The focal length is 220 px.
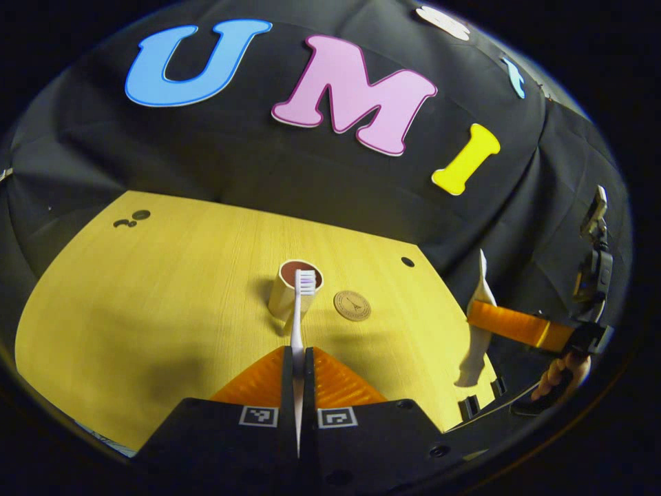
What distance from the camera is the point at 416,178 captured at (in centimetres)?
59.9

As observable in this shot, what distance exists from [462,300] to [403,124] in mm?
865

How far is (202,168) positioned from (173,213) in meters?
0.159

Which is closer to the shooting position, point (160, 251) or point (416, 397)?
point (416, 397)

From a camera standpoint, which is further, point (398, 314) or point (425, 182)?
point (425, 182)

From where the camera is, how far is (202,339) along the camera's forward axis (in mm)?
268

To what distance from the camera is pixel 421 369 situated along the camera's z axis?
0.370m

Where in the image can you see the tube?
[475, 352]

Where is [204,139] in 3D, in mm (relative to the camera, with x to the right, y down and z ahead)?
(-290, -303, 407)

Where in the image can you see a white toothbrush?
[296, 336]

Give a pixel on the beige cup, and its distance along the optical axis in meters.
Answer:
(287, 289), 0.318 meters

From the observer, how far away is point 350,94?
1.268 feet

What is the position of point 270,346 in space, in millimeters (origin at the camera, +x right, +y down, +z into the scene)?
(-92, 179, 312)

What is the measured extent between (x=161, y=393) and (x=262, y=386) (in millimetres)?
253

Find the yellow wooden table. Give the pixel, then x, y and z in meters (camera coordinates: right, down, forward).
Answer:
(151, 310), at (-0.291, 0.116, 0.259)

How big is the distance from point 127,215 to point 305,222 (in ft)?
1.763

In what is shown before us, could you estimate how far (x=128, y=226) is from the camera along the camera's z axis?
0.370 m

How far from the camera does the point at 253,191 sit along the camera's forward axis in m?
0.565

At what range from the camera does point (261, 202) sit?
0.598 m

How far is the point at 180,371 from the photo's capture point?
8.20 inches

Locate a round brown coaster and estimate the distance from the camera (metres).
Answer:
[352, 305], 0.458 metres

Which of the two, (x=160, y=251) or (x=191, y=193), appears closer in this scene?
(x=160, y=251)
